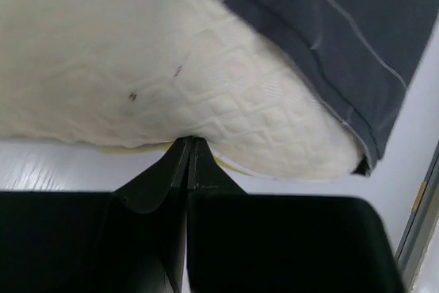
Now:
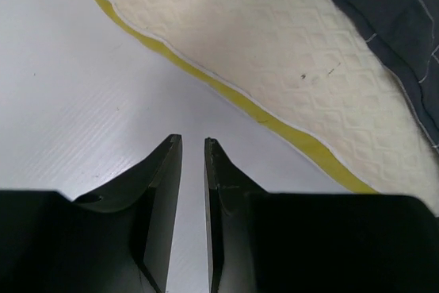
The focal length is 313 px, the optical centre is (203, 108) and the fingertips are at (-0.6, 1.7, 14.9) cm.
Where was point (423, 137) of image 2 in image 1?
[329, 114]
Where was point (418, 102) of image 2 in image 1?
[315, 74]
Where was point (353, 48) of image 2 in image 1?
[201, 18]
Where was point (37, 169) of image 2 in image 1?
out of view
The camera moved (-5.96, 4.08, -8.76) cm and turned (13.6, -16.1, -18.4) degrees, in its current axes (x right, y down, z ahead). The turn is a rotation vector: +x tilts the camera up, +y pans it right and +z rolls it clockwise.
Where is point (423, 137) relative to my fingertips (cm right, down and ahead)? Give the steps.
In image 1: (329, 114)
Lens distortion: small
With the camera's turn undone = (329, 114) rotated by (-13.6, 16.1, 18.4) degrees = (433, 264)
Shift in y = 264 - 137 = 127 px
Pixels from centre = 264 - 108 = 156 px
Depth = (focal length · move down - pixels from centre · move ahead) / shift = (313 · 4.08 - 156 · (-8.76)) / 127 = (1277.04 - (-1366.56)) / 127 = 2643.6 / 127 = 20.8 cm
Right of the camera ≈ 14.8 cm
Down from the camera ≈ 2.0 cm
Offset = (right, down, depth) - fingertips = (14.8, 2.0, 20.8) - (-0.6, 1.7, 14.9) = (15.4, 0.3, 5.9) cm
Between the fingers? no
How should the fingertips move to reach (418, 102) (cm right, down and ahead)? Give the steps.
In image 1: (315, 74)
Lens distortion: small
With the camera's turn undone = (315, 74) rotated by (-13.6, 16.1, 18.4) degrees = (424, 208)
Shift in y = 208 - 102 = 106 px
Pixels from centre = 208 - 108 = 100 px
Depth = (focal length · move down - pixels from centre · move ahead) / shift = (313 · 4.08 - 100 · (-8.76)) / 106 = (1277.04 - (-876)) / 106 = 2153.04 / 106 = 20.3 cm
Right of the camera ≈ 14.1 cm
Down from the camera ≈ -0.4 cm
Offset = (right, down, depth) - fingertips = (14.1, -0.4, 20.3) - (-0.6, 1.7, 14.9) = (14.7, -2.1, 5.4) cm
Between the fingers? no
